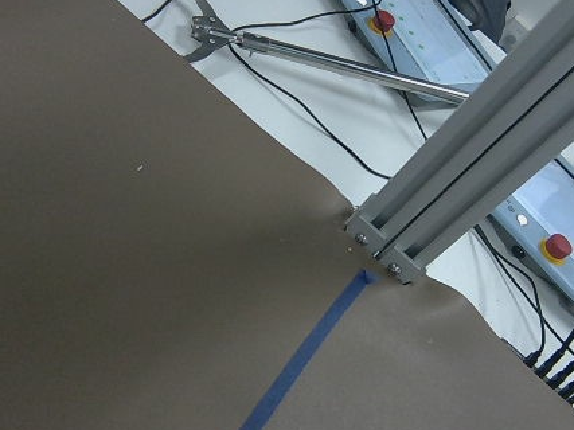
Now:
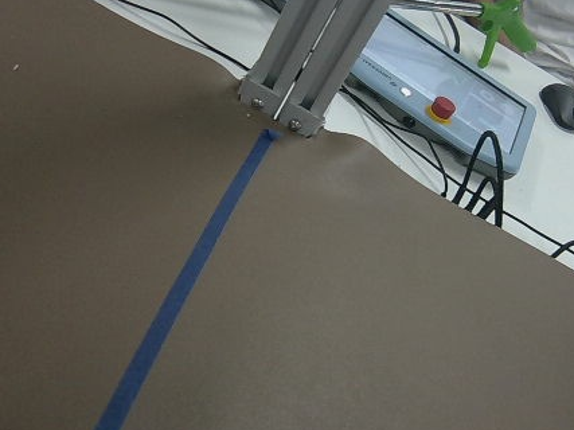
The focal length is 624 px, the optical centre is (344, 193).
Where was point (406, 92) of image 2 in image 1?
[523, 220]
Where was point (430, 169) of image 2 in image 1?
[529, 310]
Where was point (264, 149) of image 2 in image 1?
[357, 291]
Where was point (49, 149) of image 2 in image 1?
[146, 264]
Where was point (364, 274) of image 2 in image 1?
out of view
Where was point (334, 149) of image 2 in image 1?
[428, 300]
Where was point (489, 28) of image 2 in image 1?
out of view
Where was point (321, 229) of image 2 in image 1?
[395, 396]
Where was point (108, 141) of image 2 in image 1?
[205, 262]
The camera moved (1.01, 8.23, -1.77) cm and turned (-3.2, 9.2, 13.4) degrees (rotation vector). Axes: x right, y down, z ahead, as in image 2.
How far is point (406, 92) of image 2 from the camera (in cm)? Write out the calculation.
In image 1: (523, 220)
Lens distortion: small
Corrected for the turn = (523, 220) rotated by (3.2, -9.2, -13.4) degrees = (417, 156)
Parallax in y = 156 - 92 = 64 px
Pixels from centre = 156 - 193 = -37 px
Depth = (focal length * move down - pixels from centre * move ahead) / parallax = (624 * 8.23 - (-37) * (-1.77)) / 64 = (5135.52 - 65.49) / 64 = 5070.03 / 64 = 79.2 cm
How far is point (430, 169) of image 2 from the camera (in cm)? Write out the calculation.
In image 1: (529, 310)
Lens distortion: small
Corrected for the turn = (529, 310) rotated by (3.2, -9.2, -13.4) degrees = (441, 238)
Parallax in y = 238 - 169 = 69 px
Pixels from centre = 238 - 193 = 45 px
Depth = (focal length * move down - pixels from centre * move ahead) / parallax = (624 * 8.23 - 45 * (-1.77)) / 69 = (5135.52 - (-79.65)) / 69 = 5215.17 / 69 = 75.6 cm
